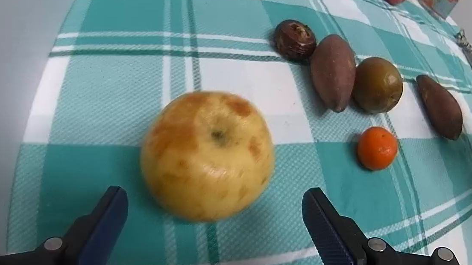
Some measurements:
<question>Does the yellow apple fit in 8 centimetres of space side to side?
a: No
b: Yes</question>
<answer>b: Yes</answer>
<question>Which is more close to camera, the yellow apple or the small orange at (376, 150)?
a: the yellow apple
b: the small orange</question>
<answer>a: the yellow apple</answer>
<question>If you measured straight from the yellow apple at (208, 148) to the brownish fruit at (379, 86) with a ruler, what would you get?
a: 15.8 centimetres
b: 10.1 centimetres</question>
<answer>a: 15.8 centimetres</answer>
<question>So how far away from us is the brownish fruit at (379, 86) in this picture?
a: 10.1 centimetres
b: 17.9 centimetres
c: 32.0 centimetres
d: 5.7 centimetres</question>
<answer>b: 17.9 centimetres</answer>
